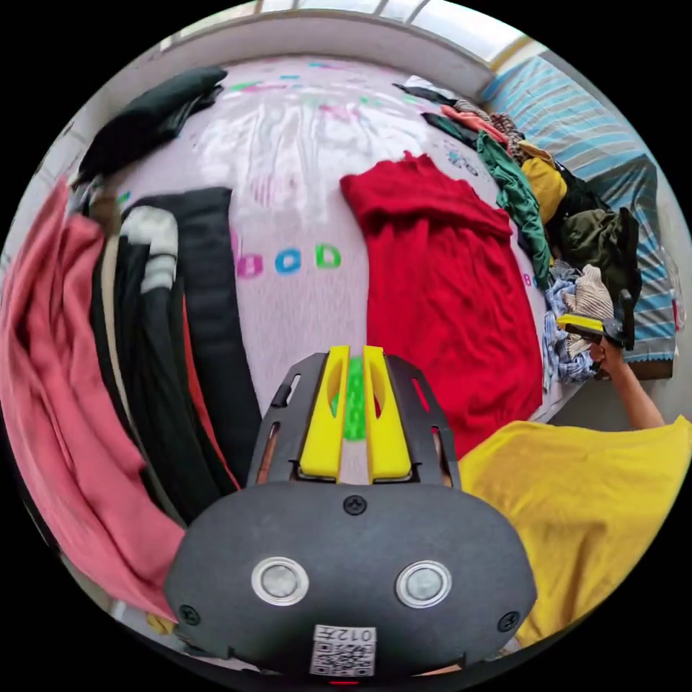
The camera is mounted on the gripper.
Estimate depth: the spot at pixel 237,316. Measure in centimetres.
Maybe 28.8 centimetres.
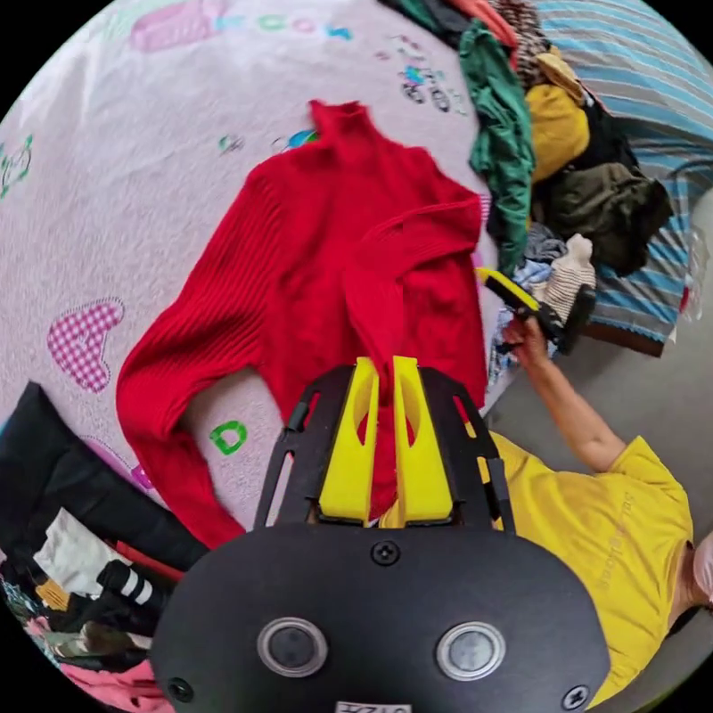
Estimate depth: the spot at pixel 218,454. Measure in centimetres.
Maybe 29.6 centimetres.
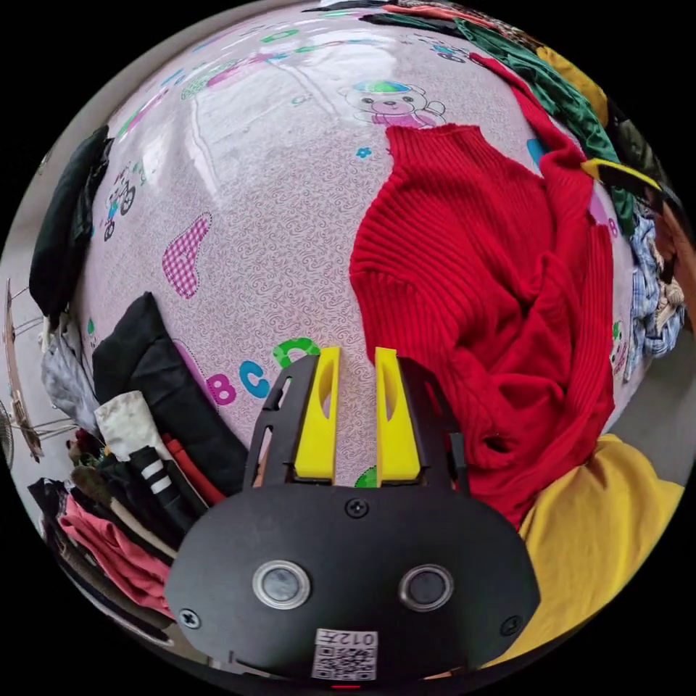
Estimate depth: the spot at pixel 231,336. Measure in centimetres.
Maybe 22.0 centimetres.
